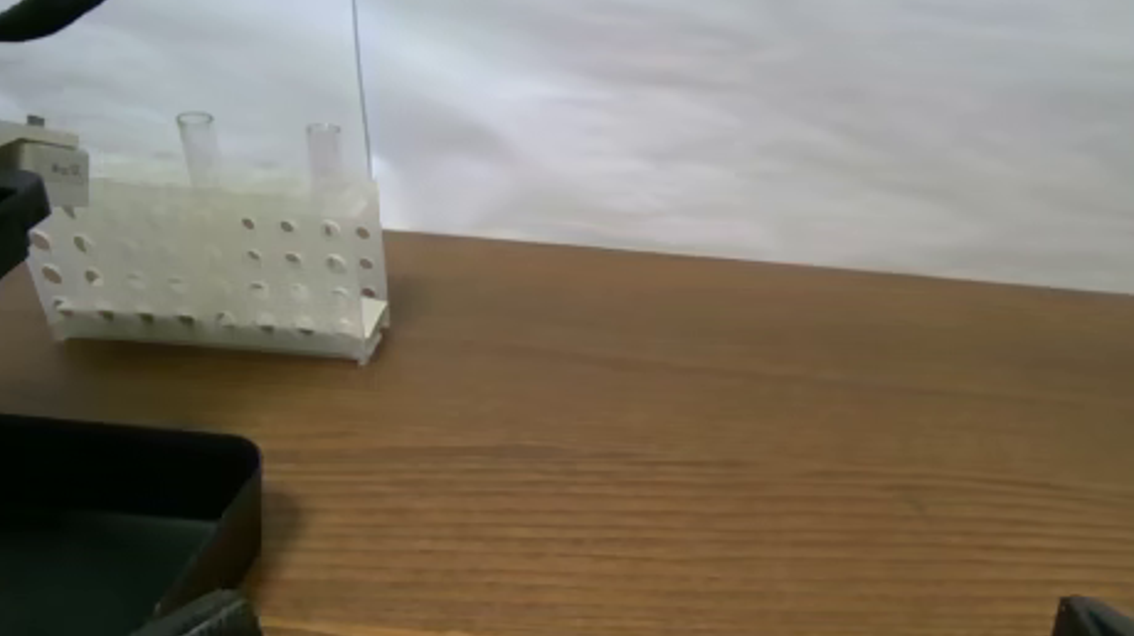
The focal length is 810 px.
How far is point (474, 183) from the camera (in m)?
0.598
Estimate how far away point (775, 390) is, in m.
0.471
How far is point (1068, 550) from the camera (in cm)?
37.4
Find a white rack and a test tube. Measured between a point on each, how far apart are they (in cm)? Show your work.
White rack: pixel (208, 267), depth: about 43.3 cm
Test tube: pixel (198, 129), depth: about 48.9 cm
Difference across the image: about 10.1 cm
Depth difference = 48.9 - 43.3 = 5.6 cm
Total distance = sqrt(difference across the image^2 + depth difference^2) = sqrt(10.1^2 + 5.6^2) = 11.5 cm
